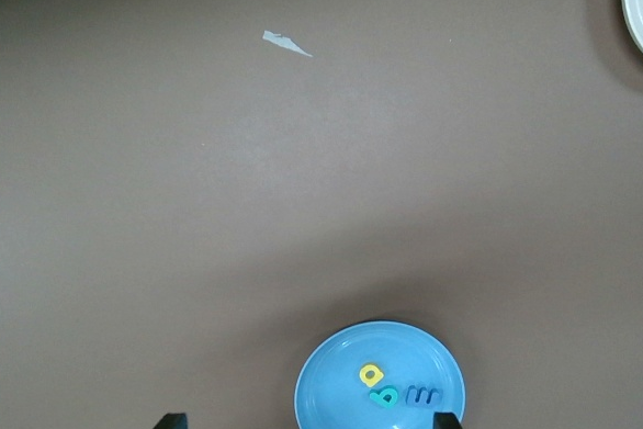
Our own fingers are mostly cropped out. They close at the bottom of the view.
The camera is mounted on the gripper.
> how far do the fingers have to go forward to get to the blue plate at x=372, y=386
A. 33.4 centimetres B. 19.2 centimetres
A
> The blue plate right of the gripper?
A. No B. Yes
B
